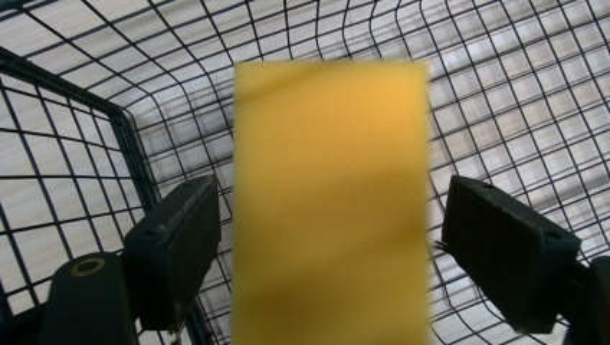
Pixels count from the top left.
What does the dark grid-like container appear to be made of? It appears to be made of metal wire.
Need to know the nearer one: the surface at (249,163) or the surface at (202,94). The surface at (249,163).
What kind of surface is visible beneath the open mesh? A pale, light-coloured surface is visible beneath the mesh.
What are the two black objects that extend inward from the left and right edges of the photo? They appear to be the fingers of a gripper.
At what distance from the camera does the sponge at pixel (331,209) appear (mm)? Roughly 110 mm.
